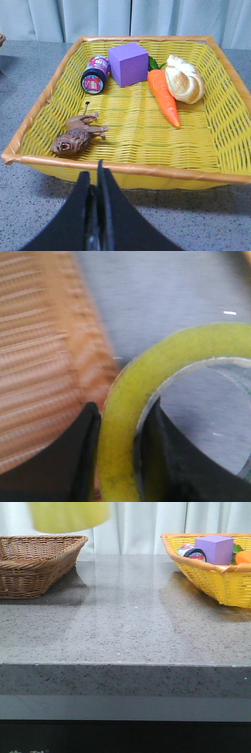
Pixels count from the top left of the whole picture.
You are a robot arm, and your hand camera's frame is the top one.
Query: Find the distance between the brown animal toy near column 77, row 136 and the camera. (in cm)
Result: Estimated at 34.2 cm.
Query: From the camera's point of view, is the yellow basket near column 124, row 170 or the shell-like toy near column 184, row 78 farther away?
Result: That's the shell-like toy.
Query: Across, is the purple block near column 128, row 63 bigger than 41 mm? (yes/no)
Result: yes
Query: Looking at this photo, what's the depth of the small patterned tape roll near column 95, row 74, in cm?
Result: I'd say 46.9 cm.
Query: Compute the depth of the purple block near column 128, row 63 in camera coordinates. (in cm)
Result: Around 48.1 cm.
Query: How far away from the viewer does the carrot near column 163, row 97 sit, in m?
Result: The depth is 0.435 m.
